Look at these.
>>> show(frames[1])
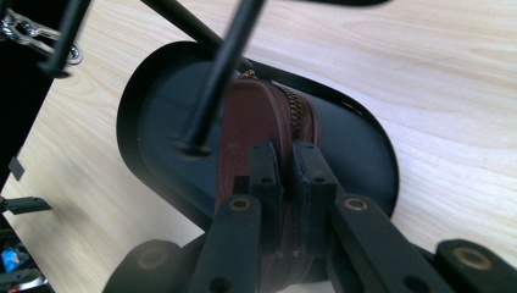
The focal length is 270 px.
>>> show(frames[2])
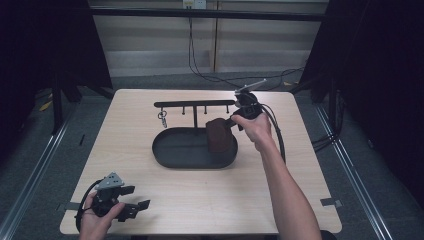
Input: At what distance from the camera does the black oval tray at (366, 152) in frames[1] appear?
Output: 20.9 cm.
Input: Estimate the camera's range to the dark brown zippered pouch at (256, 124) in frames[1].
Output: 13.2 cm.
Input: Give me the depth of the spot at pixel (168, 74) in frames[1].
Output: 31.6 cm.
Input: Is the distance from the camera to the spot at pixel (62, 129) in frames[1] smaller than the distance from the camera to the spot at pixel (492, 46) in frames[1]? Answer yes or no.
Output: No.
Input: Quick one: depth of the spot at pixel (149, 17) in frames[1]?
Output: 35.2 cm.
